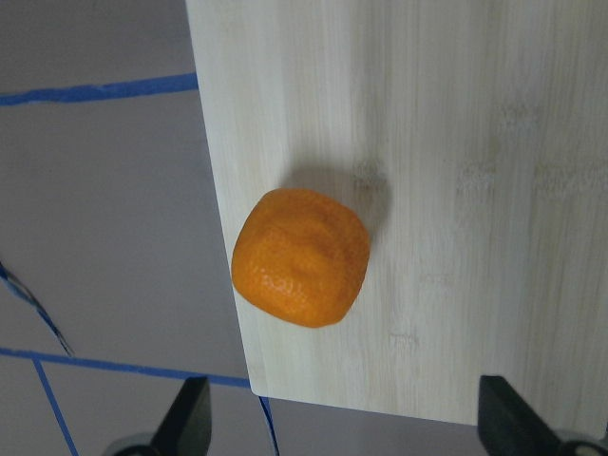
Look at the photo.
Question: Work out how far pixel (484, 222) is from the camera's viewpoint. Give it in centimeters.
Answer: 24.6 cm.

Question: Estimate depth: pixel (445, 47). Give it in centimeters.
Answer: About 21.9 cm.

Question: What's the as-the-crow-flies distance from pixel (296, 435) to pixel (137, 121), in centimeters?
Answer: approx 27.5 cm

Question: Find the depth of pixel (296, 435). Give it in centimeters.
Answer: Approximately 36.5 cm.

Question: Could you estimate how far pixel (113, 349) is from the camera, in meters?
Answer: 0.392 m from the camera.

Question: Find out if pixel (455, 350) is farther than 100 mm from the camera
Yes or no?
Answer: Yes

